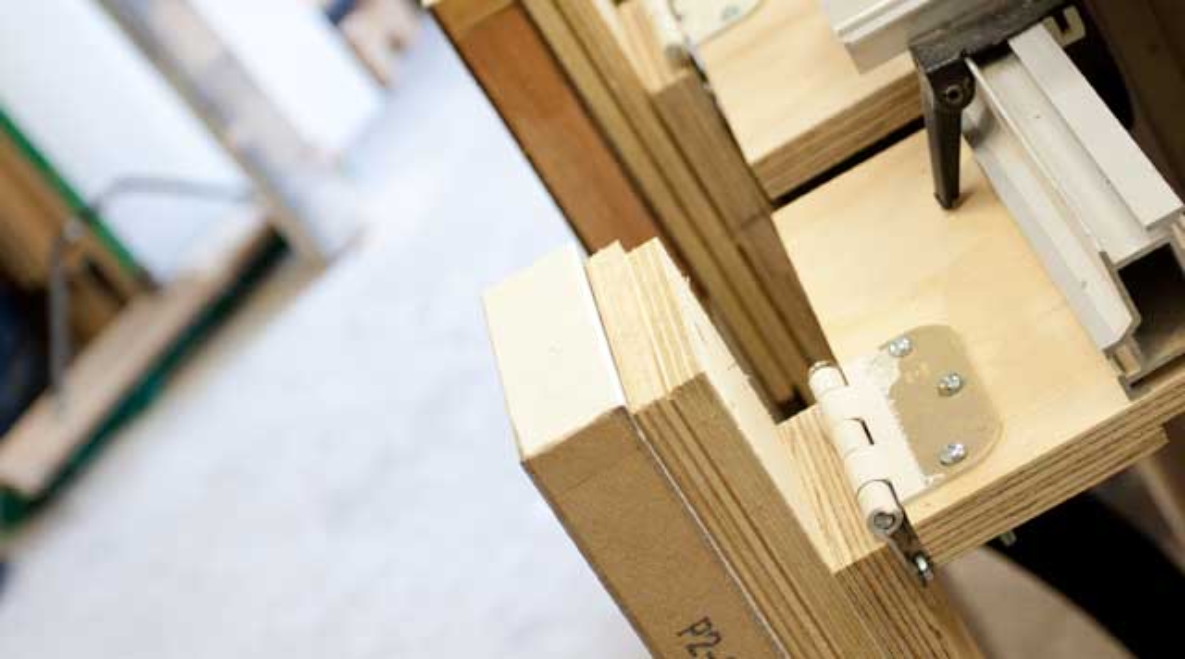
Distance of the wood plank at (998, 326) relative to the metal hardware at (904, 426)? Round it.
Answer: 2 inches
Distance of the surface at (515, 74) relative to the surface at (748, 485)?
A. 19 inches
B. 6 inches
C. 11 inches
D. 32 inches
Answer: A. 19 inches
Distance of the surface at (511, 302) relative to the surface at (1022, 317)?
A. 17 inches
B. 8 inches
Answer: B. 8 inches
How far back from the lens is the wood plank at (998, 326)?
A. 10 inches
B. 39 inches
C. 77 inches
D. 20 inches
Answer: B. 39 inches
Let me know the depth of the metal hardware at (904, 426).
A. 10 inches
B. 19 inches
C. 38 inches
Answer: C. 38 inches
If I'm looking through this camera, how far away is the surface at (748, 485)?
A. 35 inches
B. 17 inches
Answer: A. 35 inches
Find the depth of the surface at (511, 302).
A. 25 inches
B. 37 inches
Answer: B. 37 inches
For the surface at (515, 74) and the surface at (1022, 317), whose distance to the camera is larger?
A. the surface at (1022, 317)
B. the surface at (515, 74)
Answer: B. the surface at (515, 74)
